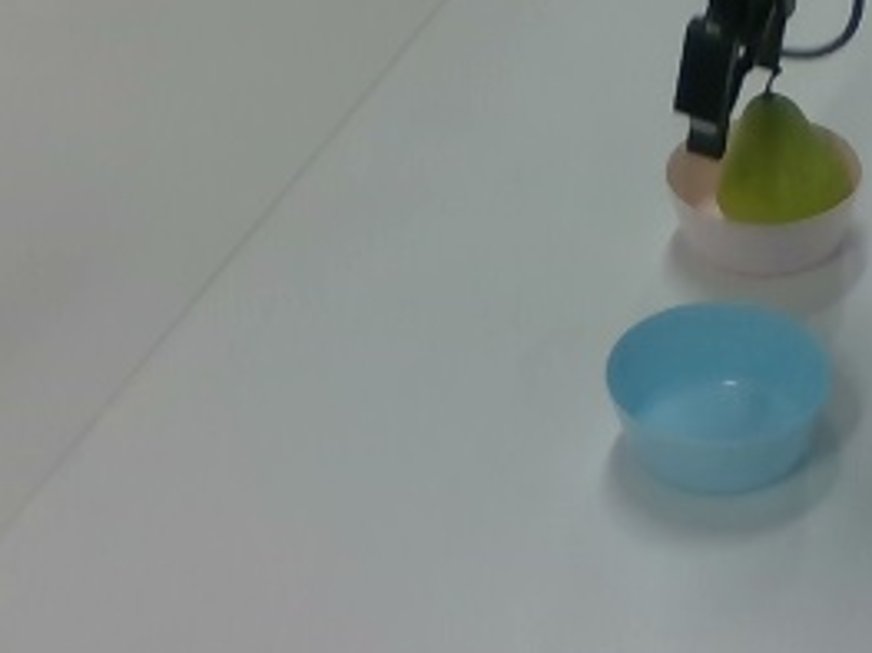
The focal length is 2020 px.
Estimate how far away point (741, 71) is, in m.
1.098
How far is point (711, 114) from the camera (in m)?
1.083
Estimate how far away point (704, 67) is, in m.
1.073
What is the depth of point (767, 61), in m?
1.197
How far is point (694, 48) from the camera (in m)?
1.065
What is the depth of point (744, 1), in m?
1.073
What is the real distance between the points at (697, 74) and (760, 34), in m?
0.048
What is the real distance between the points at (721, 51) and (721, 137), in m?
0.077
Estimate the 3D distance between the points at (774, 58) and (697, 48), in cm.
13.8
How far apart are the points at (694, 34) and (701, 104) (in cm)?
4.6
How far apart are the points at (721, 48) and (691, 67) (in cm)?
2.3
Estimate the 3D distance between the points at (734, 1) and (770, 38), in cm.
11.5
